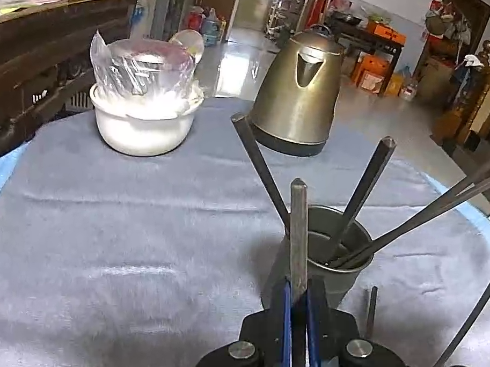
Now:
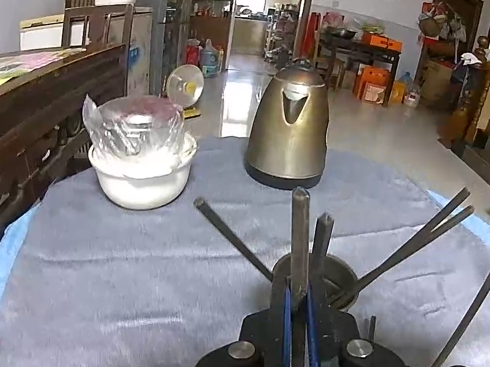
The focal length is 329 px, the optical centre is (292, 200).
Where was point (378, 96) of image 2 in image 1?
[374, 85]
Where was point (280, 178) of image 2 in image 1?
[284, 141]
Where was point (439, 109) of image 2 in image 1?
[434, 106]
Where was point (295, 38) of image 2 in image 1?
[300, 19]
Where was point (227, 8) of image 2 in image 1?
out of view
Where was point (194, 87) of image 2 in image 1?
[194, 52]
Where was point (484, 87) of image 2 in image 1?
[483, 90]
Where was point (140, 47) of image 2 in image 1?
[145, 7]
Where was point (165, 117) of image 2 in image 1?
[177, 60]
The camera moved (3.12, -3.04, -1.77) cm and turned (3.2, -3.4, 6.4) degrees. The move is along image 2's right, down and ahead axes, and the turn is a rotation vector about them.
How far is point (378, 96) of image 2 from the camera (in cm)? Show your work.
Match in image 1: (374, 85)
Lens distortion: too large to triangulate
Depth by eye ≈ 397.7 cm
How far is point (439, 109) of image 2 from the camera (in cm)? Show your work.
Match in image 1: (434, 106)
Lens distortion: too large to triangulate
Depth by eye ≈ 400.0 cm
